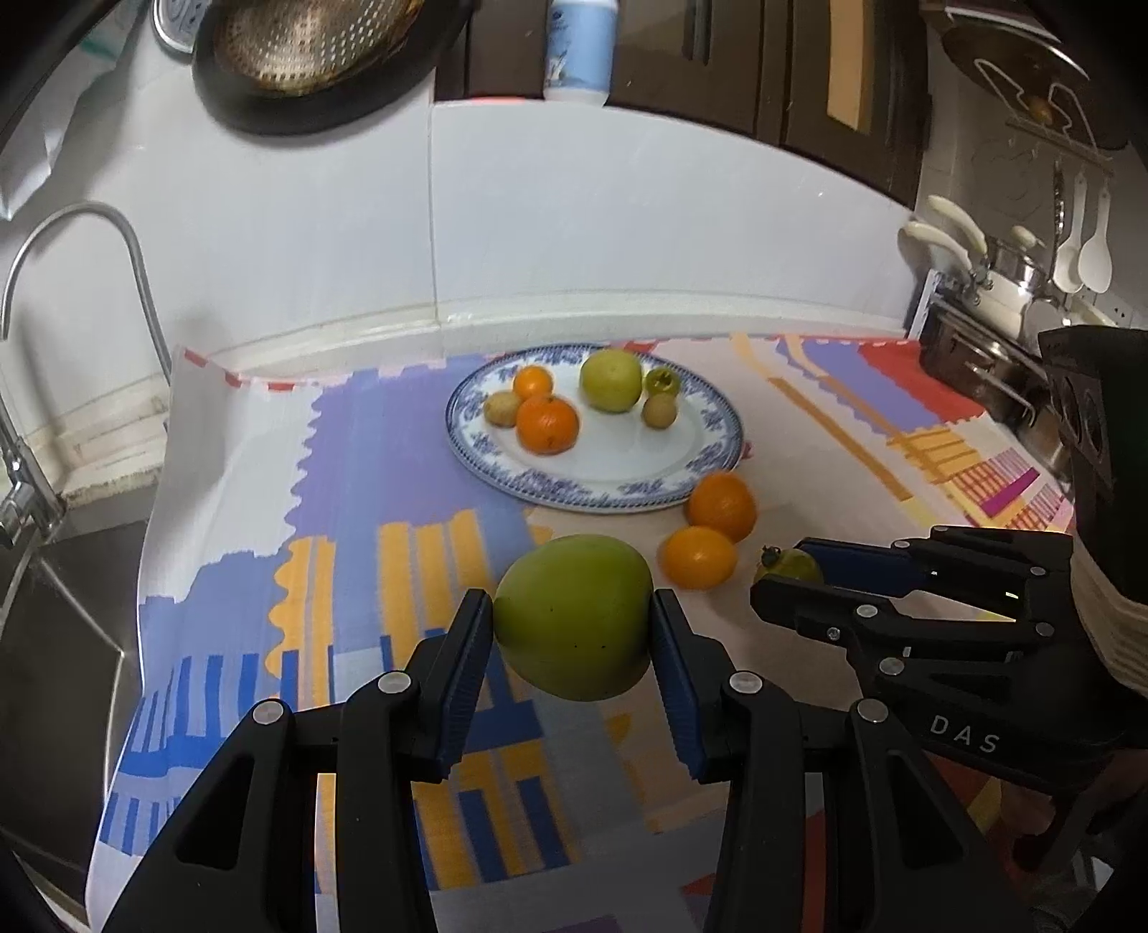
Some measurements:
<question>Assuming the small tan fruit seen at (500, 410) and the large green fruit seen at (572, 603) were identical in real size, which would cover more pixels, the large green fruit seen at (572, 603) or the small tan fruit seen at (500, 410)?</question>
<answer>The large green fruit.</answer>
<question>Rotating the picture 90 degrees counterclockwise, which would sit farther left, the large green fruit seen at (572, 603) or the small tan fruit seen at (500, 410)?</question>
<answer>The small tan fruit.</answer>
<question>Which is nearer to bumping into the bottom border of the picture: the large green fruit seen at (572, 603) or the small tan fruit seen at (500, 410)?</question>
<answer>The large green fruit.</answer>
